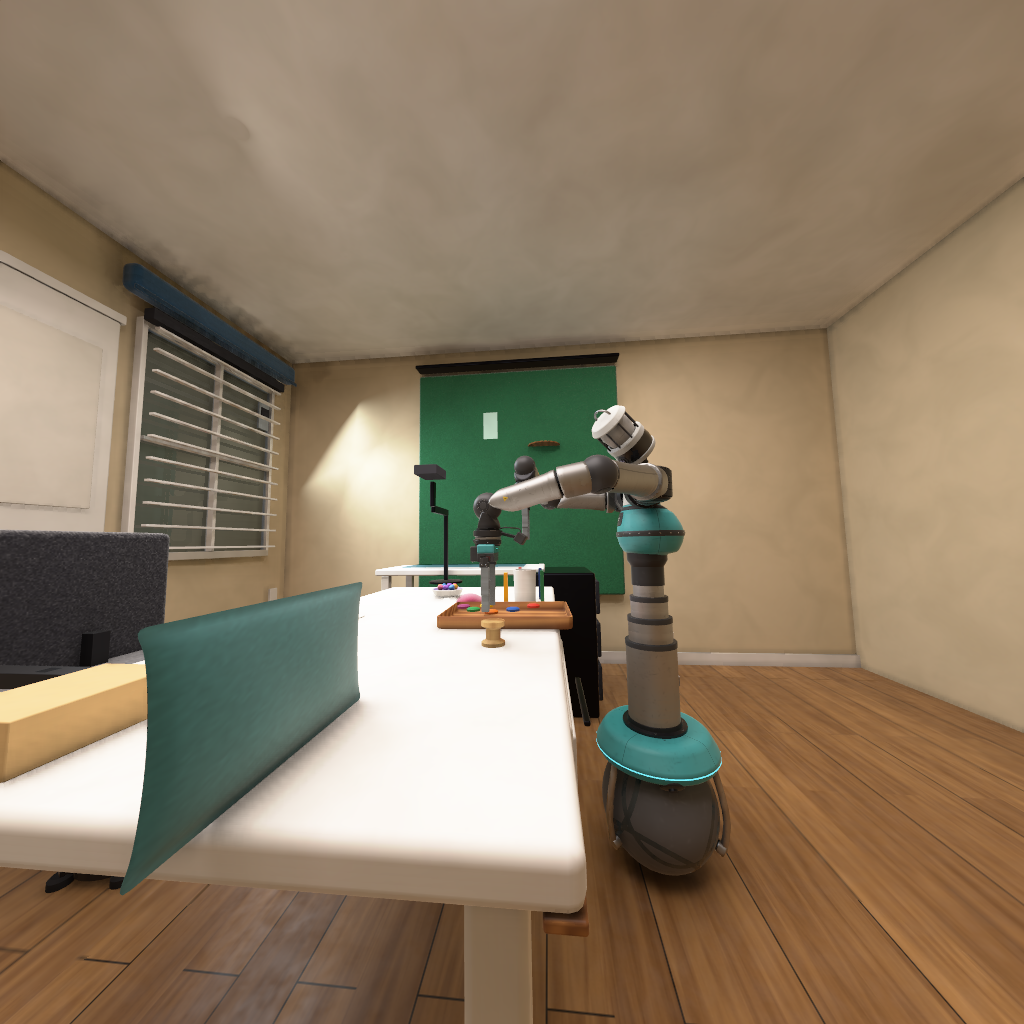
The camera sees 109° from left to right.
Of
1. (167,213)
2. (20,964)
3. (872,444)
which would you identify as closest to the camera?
(20,964)

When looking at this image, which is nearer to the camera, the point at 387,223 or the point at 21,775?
the point at 21,775

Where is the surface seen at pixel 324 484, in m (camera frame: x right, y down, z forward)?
(-1.709, -0.251, 3.316)

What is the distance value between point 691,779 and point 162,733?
116.0 centimetres

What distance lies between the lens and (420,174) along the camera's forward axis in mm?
1701

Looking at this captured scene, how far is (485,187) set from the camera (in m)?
1.77

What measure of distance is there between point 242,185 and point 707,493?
3.45 metres

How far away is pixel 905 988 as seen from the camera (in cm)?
79.0

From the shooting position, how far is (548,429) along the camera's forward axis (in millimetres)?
3053

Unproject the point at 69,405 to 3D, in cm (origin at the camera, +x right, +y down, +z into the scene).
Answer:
(-216.2, -52.0, 177.7)

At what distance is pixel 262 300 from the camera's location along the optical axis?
255.6 cm

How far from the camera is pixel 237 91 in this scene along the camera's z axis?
1381 mm

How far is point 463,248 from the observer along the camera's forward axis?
213.2cm

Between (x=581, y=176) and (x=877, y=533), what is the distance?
297.8 cm

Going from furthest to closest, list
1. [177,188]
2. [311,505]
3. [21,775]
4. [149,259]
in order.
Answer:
[311,505], [149,259], [177,188], [21,775]

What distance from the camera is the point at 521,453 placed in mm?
3058

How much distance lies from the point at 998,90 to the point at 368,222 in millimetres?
2715

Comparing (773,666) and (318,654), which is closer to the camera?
(318,654)

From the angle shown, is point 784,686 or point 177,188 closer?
point 177,188

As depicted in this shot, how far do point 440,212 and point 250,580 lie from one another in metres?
2.90

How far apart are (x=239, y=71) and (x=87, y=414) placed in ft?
5.54

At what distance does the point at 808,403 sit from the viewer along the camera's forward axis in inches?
116.57

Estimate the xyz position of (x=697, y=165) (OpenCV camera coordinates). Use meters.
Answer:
(0.856, -1.600, 1.679)
